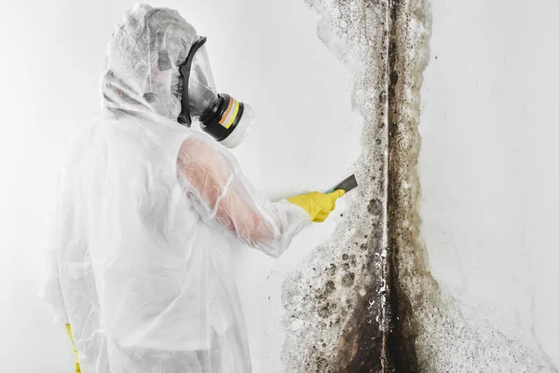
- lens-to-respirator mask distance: 5.4 ft
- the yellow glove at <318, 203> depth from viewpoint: 6.1 ft
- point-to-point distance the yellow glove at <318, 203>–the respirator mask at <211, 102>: 1.3 ft
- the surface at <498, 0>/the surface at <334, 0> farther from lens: the surface at <334, 0>
